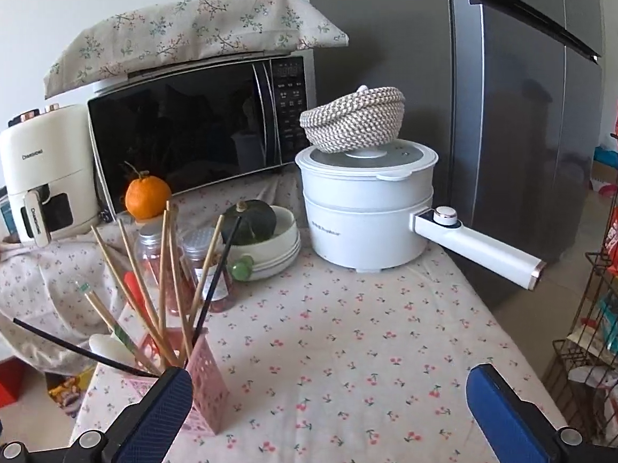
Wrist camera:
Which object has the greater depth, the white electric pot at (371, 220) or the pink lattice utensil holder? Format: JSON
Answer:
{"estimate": "white electric pot"}
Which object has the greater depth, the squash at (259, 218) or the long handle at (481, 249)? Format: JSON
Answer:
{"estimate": "squash"}
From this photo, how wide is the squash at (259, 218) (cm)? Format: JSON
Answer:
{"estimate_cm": 9.3}
